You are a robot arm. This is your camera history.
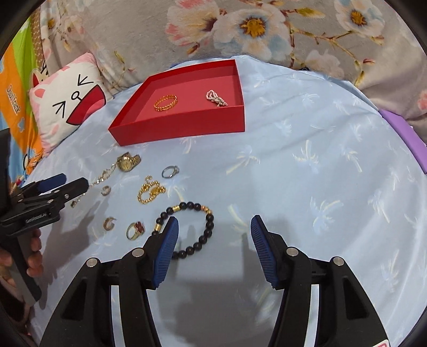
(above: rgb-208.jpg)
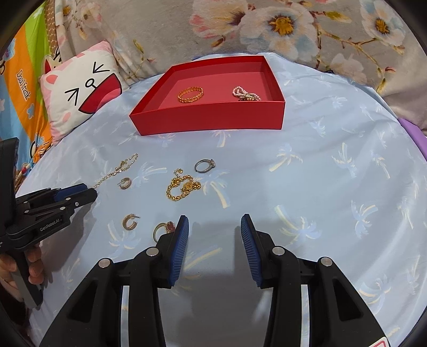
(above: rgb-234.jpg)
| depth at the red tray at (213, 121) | 229 millimetres |
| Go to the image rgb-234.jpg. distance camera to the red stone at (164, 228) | 148 millimetres |
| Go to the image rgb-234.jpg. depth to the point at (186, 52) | 418 millimetres |
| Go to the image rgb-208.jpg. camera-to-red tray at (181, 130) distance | 251 millimetres |
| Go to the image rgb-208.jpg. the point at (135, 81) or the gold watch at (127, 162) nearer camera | The gold watch at (127, 162) |
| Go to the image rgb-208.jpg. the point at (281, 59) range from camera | 357 millimetres |
